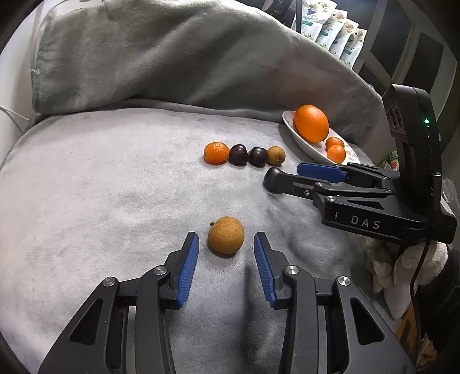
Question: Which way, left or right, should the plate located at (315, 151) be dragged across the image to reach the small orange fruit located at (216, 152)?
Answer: left

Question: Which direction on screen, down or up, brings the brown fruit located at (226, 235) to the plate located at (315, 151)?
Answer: up

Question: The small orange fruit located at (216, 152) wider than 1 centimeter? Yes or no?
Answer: yes

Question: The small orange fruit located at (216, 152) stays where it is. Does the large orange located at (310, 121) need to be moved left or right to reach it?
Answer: left

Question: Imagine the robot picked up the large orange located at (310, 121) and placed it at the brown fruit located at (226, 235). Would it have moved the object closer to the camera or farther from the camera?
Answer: closer

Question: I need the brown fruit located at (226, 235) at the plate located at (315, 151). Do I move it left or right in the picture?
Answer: right

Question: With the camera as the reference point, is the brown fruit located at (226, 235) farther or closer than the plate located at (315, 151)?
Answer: closer

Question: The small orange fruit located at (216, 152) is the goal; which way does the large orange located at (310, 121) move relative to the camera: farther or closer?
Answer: closer

